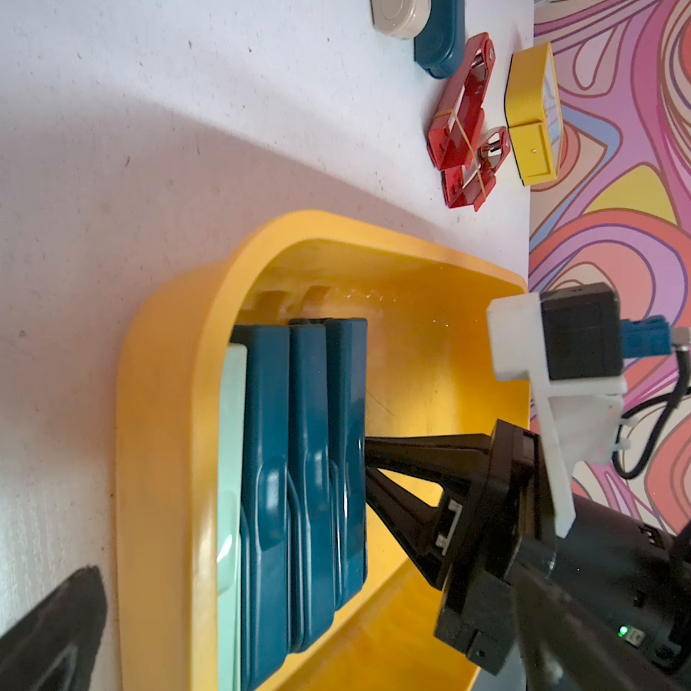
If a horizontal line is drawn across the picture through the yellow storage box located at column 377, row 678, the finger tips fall above it.
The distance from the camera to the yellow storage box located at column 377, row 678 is 25.1 centimetres.
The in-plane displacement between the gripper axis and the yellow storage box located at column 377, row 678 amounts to 4.5 centimetres right and 18.7 centimetres down.
